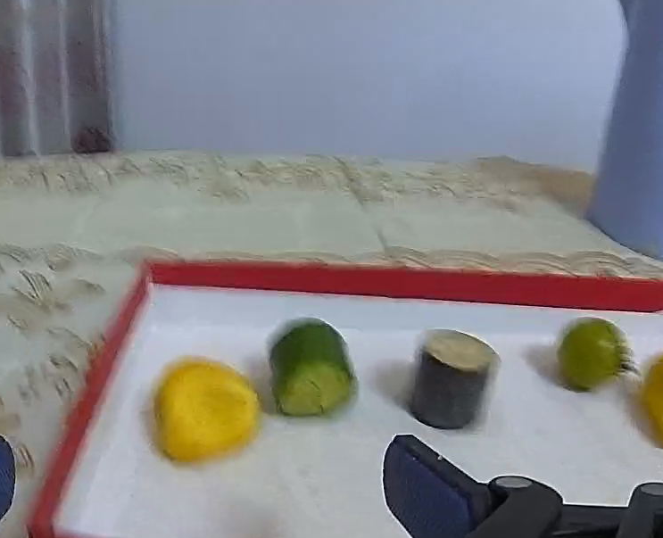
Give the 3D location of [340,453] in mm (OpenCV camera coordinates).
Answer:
(5, 72, 255)

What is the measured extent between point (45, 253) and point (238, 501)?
250 mm

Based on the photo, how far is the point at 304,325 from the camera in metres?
0.28

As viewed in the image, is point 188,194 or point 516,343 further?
point 188,194

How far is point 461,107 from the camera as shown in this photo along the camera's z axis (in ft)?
3.91

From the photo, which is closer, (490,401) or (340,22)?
(490,401)

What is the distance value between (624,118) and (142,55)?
1.02 metres

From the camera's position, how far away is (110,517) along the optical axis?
8.25 inches

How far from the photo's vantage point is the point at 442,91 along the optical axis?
1.19m

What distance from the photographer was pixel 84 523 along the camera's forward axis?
205 mm

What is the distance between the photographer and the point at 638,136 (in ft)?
1.61

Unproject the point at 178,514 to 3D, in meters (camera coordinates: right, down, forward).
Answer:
(-0.051, 0.085, 0.216)

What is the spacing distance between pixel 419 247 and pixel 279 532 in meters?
0.28

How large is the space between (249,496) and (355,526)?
0.04 meters

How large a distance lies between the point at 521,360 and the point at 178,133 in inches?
43.44

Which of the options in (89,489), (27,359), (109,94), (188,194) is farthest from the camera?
(109,94)

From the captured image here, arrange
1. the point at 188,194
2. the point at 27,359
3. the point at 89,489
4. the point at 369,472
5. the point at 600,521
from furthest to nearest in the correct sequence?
the point at 188,194
the point at 27,359
the point at 369,472
the point at 89,489
the point at 600,521

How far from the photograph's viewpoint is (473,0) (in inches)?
43.81

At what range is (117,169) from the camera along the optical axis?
574mm

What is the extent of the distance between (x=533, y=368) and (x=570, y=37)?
3.219 ft

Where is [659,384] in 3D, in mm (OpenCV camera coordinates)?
(156, 52, 284)

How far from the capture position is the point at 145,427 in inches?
10.09

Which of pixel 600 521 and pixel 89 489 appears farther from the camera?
pixel 89 489
